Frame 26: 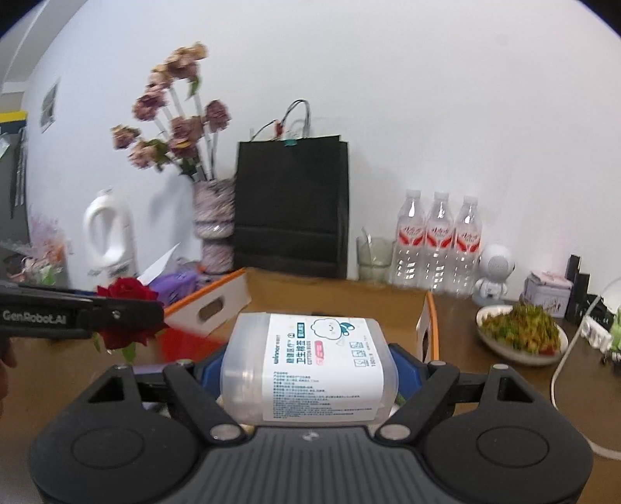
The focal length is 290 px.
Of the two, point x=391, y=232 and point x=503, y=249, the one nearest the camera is point x=503, y=249.
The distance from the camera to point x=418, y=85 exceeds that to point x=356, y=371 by 40.3cm.
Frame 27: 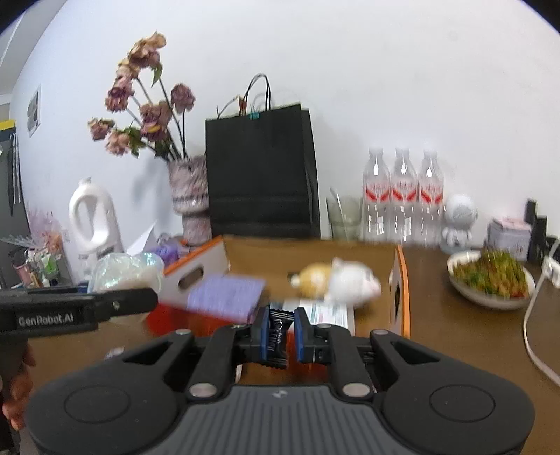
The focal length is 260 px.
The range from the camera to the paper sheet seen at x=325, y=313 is 28.8cm.
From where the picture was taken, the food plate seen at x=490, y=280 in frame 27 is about 29.9cm away.
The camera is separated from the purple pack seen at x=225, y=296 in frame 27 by 33.9cm.
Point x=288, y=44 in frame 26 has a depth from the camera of 57.4cm.
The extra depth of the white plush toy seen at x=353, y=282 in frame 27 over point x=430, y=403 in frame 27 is 23.8cm.
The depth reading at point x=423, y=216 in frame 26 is 58.6cm.
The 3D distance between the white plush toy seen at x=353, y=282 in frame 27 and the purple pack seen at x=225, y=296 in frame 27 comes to 16.6cm.
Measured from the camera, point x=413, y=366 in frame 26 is 11.1cm away.
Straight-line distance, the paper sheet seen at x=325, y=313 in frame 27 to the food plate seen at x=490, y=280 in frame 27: 26.8cm.
